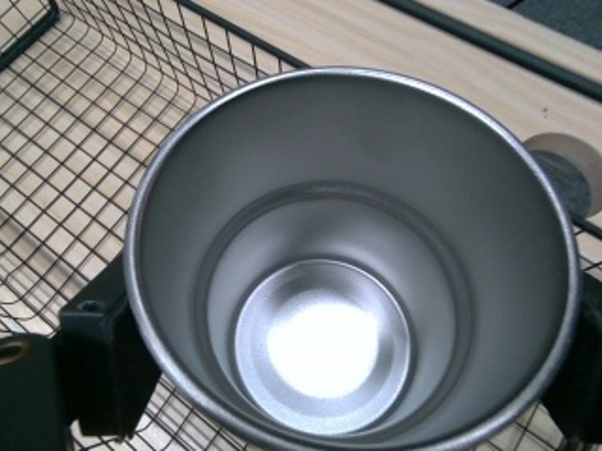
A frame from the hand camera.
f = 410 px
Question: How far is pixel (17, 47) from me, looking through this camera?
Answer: Approximately 24.9 cm.

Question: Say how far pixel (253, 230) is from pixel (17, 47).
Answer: Approximately 24.8 cm.

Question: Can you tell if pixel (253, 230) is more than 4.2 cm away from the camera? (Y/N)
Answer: Y.

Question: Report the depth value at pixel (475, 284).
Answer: Approximately 8.4 cm.

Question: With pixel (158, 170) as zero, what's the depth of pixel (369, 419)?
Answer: Approximately 3.4 cm.

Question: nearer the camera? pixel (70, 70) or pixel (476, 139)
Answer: Pixel (476, 139).

